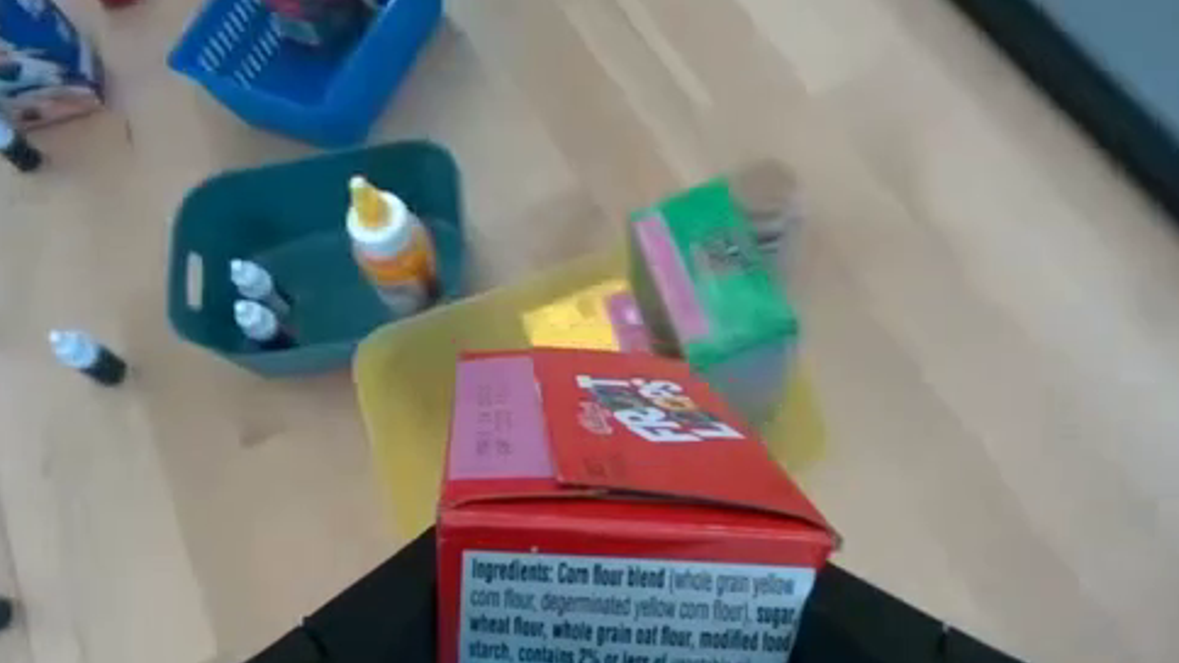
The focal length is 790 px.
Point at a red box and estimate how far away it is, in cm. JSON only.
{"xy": [622, 591], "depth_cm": 8.2}
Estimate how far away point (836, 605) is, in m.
0.08
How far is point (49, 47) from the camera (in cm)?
48.5
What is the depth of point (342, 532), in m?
0.41
